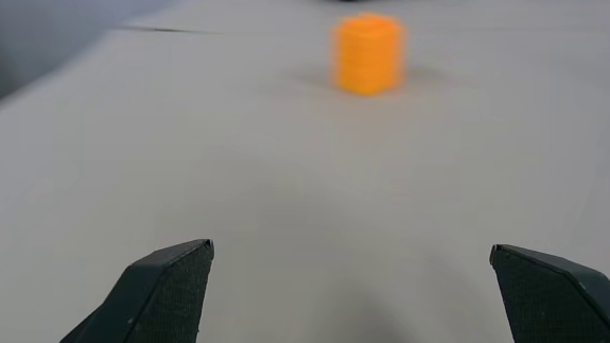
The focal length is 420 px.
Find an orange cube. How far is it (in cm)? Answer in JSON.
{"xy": [367, 51], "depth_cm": 26.2}
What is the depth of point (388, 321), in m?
0.131
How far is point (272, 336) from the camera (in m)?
0.127
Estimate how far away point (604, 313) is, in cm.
6.5
